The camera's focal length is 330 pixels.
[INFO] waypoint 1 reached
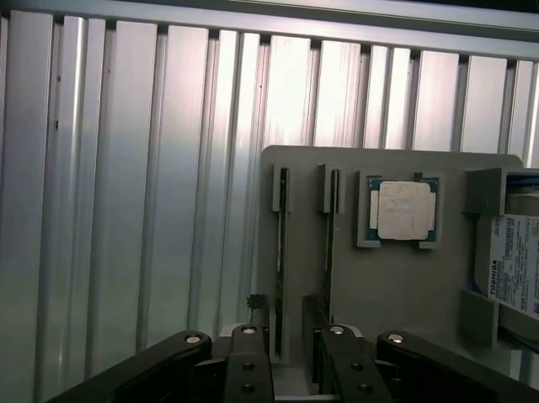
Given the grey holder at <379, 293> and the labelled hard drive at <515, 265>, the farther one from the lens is the grey holder.
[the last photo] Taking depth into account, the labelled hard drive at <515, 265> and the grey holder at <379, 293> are 93 millimeters apart.
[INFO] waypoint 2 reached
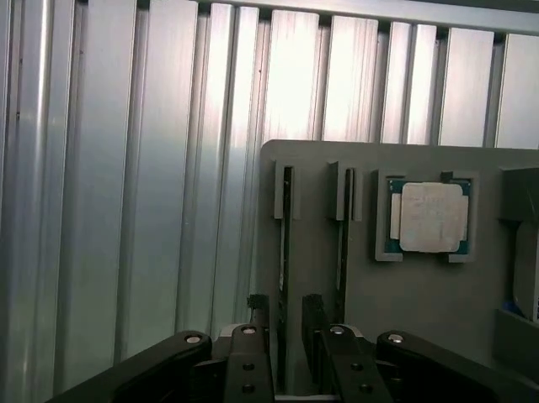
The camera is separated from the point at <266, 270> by 216 millimeters.
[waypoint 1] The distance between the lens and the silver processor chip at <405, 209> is 245 millimeters.
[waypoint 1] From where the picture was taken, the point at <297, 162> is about 255 millimeters away.
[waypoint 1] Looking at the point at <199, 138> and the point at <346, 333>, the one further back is the point at <199, 138>.
